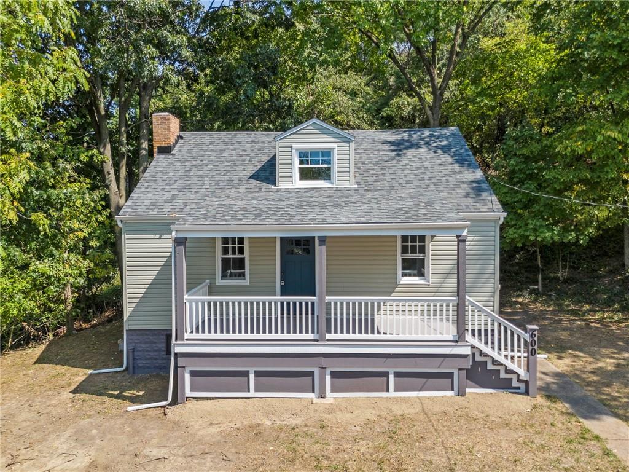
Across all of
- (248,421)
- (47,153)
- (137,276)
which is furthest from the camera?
(47,153)

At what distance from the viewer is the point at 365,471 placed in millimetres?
6184

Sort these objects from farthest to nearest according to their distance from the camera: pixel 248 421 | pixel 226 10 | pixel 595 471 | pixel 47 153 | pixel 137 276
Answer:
pixel 226 10 → pixel 47 153 → pixel 137 276 → pixel 248 421 → pixel 595 471

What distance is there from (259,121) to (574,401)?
15.9 metres

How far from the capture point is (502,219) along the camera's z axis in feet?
34.1

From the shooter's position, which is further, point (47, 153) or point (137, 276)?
point (47, 153)

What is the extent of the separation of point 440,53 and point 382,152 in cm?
1463

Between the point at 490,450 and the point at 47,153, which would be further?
the point at 47,153

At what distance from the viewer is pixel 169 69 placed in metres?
15.8

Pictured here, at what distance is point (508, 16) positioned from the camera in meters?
23.4

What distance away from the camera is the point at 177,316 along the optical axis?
873 cm

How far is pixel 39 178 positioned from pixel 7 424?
8516mm

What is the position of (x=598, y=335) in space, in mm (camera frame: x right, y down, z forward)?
(8716, 3044, 12297)

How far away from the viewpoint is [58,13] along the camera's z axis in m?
10.6

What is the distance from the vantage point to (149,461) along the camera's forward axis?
660 centimetres

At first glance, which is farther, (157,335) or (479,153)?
(479,153)

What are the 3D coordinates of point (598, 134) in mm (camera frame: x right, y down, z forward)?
(8987, -3197, 12680)

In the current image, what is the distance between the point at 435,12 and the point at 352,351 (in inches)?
591

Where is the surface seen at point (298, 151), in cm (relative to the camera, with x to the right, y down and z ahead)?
(-46, -240, 1139)

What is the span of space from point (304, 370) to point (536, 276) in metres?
14.5

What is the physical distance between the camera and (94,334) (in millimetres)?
14516

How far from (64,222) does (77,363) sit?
4.84m

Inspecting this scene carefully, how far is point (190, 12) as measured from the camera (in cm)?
1736
